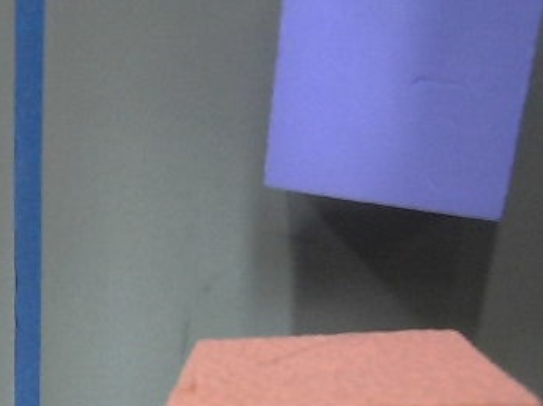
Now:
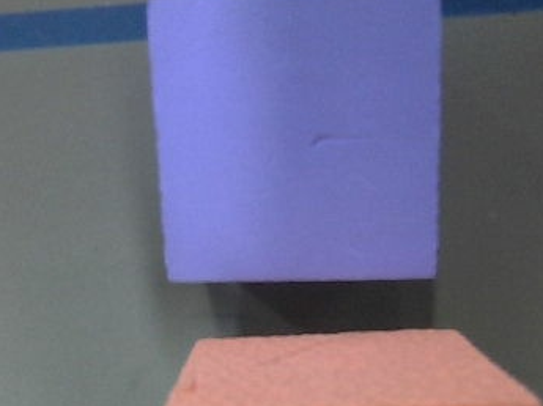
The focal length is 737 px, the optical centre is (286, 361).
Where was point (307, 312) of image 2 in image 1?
[374, 248]
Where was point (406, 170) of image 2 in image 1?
[491, 120]
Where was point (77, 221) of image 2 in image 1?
[183, 131]
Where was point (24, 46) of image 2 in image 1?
out of view
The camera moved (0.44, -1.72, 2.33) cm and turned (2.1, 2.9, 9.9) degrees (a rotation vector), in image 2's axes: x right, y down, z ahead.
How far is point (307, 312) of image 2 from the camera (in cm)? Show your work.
In image 1: (374, 248)
Lens distortion: small
Corrected for the turn = (374, 248) rotated by (-2.1, -2.9, -9.9) degrees = (318, 266)
Disparity in y = 266 − 312 = -46 px
Pixels from centre = 266 − 361 = -95 px
Depth = (focal length × move down − pixels from centre × move ahead) / disparity = (737 × (-1.72) − (-95) × 2.33) / (-46) = (-1267.64 − (-221.35)) / (-46) = -1046.29 / (-46) = 22.7 cm
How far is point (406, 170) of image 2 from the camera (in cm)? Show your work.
In image 1: (491, 120)
Lens distortion: small
Corrected for the turn = (491, 120) rotated by (-2.1, -2.9, -9.9) degrees = (408, 124)
Disparity in y = 124 − 170 = -46 px
Pixels from centre = 124 − 361 = -237 px
Depth = (focal length × move down − pixels from centre × move ahead) / disparity = (737 × (-1.72) − (-237) × 2.33) / (-46) = (-1267.64 − (-552.21)) / (-46) = -715.43 / (-46) = 15.6 cm
